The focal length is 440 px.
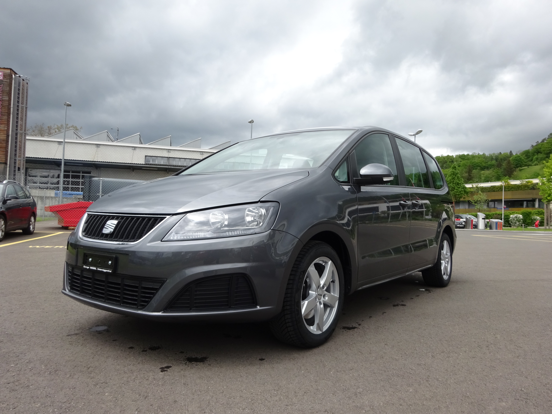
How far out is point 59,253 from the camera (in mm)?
8000

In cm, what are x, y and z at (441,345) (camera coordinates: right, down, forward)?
(117, 97, 306)

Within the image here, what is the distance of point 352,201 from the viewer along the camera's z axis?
10.9ft

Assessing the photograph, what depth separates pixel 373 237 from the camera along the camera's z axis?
11.6ft

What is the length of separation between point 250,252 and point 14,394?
53.7 inches

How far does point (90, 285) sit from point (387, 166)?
8.14ft

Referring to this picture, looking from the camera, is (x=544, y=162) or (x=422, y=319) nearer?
(x=422, y=319)

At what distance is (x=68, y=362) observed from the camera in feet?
8.46

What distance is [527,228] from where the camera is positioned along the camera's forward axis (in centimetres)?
4844

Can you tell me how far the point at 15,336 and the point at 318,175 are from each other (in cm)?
242

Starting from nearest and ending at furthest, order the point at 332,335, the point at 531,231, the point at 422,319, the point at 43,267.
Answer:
the point at 332,335 → the point at 422,319 → the point at 43,267 → the point at 531,231

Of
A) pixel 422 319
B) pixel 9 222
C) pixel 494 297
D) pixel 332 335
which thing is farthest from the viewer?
pixel 9 222

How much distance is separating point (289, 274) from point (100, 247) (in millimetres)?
1177

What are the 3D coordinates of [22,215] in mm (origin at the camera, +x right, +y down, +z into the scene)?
(-6651, 212, 11445)

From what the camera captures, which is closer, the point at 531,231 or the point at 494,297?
the point at 494,297

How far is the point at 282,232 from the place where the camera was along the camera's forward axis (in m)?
2.62

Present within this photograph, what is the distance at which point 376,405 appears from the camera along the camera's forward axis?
6.97 ft

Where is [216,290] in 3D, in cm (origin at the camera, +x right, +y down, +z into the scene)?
(-34, 48, 250)

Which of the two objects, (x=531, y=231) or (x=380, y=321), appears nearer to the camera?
(x=380, y=321)

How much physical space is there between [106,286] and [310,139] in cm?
216

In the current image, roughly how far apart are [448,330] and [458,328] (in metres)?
0.12

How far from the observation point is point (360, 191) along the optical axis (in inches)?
136

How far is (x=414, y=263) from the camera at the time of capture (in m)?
4.38
